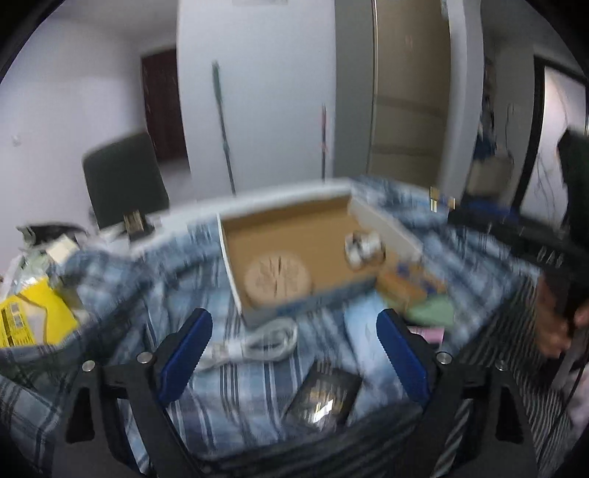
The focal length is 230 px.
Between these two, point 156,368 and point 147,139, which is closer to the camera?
point 156,368

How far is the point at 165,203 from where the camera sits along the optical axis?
3.470ft

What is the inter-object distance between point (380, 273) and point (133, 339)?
0.282m

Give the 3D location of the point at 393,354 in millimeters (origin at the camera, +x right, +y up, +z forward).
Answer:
(45, -48, 88)

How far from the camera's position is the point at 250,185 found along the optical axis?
1440 millimetres

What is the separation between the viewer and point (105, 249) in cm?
25.7

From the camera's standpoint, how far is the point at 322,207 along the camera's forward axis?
389mm

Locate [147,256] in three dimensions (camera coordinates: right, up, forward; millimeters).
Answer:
(-225, -13, 294)

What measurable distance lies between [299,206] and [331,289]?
0.186 m

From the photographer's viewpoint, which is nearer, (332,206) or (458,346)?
(458,346)

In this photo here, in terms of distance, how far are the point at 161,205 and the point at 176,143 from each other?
2.942 meters

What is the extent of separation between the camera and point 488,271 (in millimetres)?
274

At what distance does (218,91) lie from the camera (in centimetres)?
101.6

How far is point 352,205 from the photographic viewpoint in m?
0.397

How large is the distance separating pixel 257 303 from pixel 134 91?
3932 mm

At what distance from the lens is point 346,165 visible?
128.3 cm

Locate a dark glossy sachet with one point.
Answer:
(324, 397)
